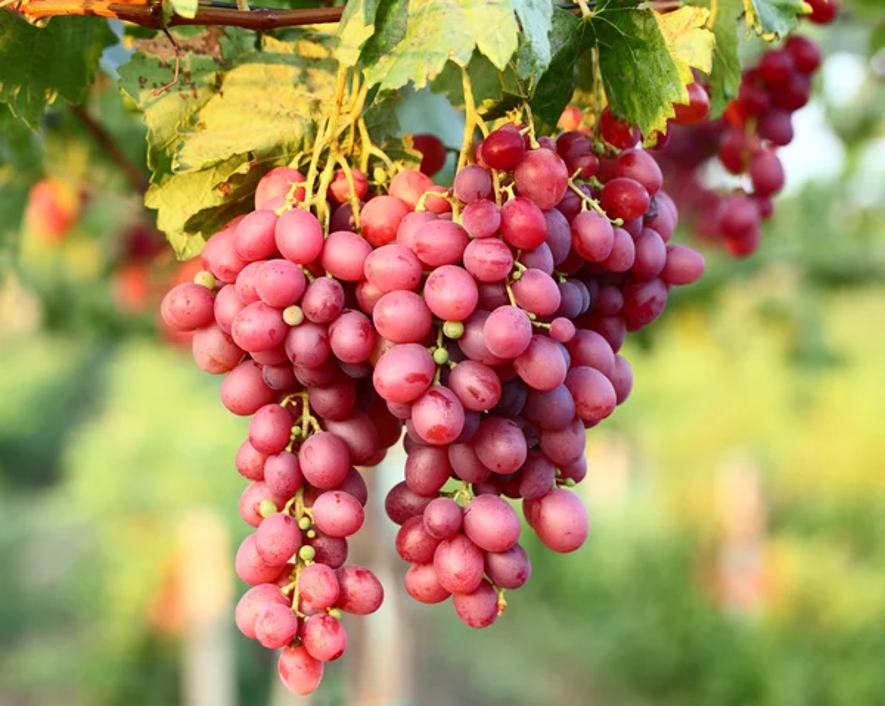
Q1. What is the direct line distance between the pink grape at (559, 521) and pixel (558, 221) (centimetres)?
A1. 11.2 cm

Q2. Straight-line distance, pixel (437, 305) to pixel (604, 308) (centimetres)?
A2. 9.3 cm

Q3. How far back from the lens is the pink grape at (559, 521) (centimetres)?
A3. 56.2 cm

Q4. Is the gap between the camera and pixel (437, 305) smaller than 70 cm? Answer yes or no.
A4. Yes

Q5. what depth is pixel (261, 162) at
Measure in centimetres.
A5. 60.3 cm

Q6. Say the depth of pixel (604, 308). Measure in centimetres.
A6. 60.5 cm

